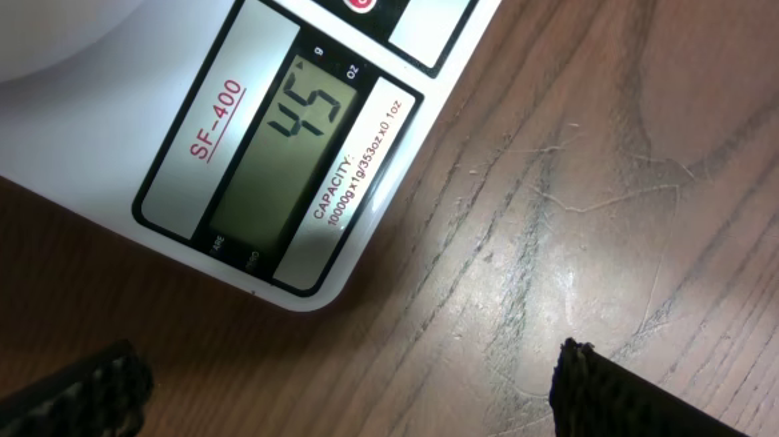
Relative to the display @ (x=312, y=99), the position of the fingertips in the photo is lower.
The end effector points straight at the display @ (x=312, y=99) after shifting 1.1cm to the left and 4.9cm up.
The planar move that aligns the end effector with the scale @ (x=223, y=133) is 3.4cm to the left and 4.2cm up.
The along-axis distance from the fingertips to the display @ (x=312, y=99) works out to 5.1cm.
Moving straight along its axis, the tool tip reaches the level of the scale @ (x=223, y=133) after 4.3cm.
